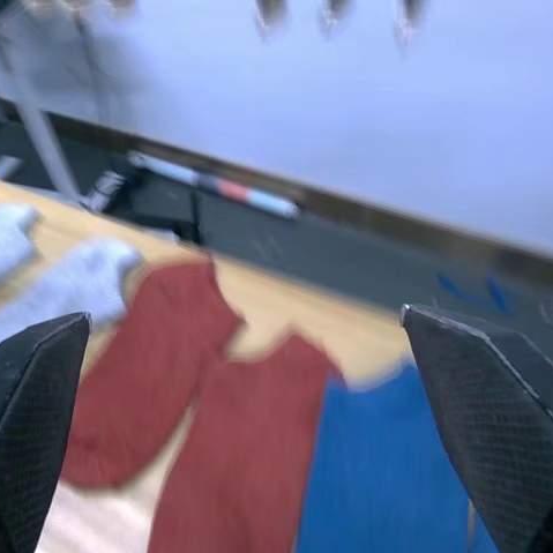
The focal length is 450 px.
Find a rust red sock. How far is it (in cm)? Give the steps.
Position in the image: (135, 393)
Opposite edges: (77, 484), (213, 267)
Size in pixels = √((213 − 77)² + (484 − 267)²) = 256 px
Actual size ≈ 18.0 cm
Distance from the camera = focal length × actual size ÷ size in pixels = 450 × 18.0 ÷ 256 = 31.6 cm
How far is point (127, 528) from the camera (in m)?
0.263
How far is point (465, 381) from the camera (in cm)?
7.9
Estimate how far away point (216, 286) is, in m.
0.349
